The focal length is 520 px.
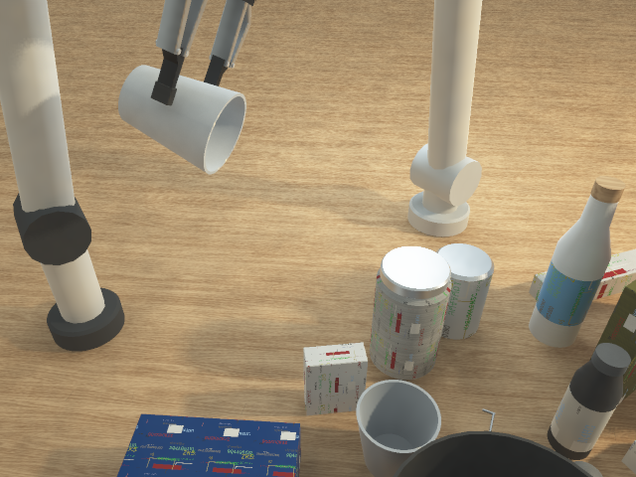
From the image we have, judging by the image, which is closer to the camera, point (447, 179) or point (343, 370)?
point (343, 370)

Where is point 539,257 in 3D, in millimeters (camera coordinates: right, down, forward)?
(353, 31, 830)

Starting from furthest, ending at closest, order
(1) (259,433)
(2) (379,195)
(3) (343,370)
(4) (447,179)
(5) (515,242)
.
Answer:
1. (2) (379,195)
2. (5) (515,242)
3. (4) (447,179)
4. (3) (343,370)
5. (1) (259,433)

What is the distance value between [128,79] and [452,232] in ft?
1.873

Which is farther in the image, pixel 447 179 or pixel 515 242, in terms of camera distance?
pixel 515 242

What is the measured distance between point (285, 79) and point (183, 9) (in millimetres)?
1102

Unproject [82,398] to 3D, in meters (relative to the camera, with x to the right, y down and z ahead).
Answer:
(-0.276, 0.189, 0.611)

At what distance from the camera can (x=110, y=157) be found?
1.090m

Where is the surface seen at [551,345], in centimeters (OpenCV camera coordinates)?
(30.5, 14.0, 68.0)

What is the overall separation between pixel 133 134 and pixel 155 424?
825mm

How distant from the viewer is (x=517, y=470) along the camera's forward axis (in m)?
0.468

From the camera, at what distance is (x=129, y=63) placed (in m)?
1.573

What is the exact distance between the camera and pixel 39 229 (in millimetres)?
557

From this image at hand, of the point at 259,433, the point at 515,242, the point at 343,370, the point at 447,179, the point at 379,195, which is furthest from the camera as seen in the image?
the point at 379,195

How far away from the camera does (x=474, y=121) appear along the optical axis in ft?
4.091

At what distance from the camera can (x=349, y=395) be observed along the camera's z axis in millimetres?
580

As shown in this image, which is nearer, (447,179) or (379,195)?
(447,179)

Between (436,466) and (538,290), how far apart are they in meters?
0.369

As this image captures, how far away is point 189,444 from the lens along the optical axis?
500 mm

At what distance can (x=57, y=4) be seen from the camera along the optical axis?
2160 millimetres

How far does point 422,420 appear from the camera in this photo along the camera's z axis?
0.538 m

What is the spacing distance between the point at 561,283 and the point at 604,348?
5.68 inches

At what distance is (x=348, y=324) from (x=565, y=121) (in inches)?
34.27
